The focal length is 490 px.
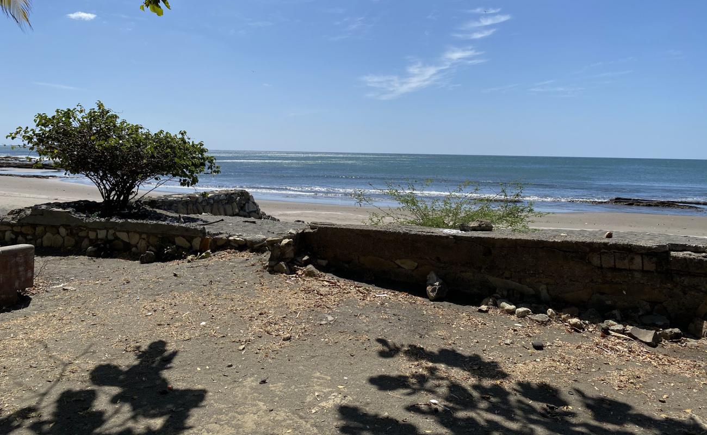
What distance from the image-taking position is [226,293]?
513 cm

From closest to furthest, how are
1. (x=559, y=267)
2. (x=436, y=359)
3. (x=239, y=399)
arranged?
1. (x=239, y=399)
2. (x=436, y=359)
3. (x=559, y=267)

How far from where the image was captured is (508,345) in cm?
412

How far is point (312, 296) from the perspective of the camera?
5055 millimetres

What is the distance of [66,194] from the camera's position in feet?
74.8

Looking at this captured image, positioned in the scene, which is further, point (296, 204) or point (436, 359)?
point (296, 204)

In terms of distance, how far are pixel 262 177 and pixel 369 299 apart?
43.0 meters

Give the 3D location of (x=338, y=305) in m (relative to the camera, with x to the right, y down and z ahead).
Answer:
(-0.15, 0.88, 4.85)

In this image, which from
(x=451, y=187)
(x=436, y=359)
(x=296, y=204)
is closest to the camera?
(x=436, y=359)

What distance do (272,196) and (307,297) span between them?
23.5 metres

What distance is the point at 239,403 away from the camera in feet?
9.89

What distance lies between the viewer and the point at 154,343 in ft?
13.0

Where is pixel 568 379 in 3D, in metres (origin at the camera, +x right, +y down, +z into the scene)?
(1.55, 1.17, 3.51)

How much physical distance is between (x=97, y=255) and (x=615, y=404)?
663 centimetres

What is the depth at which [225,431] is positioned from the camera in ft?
8.83

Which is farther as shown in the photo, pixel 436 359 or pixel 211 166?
pixel 211 166

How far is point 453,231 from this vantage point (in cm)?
543

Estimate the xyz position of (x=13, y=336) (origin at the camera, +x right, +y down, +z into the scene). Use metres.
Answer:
(-2.84, 1.00, 4.06)

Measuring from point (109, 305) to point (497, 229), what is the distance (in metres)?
4.71

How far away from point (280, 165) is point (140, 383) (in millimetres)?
70501

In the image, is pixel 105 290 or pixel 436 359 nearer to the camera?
pixel 436 359

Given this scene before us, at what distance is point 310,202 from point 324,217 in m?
7.41

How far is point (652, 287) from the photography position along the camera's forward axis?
4.58 metres
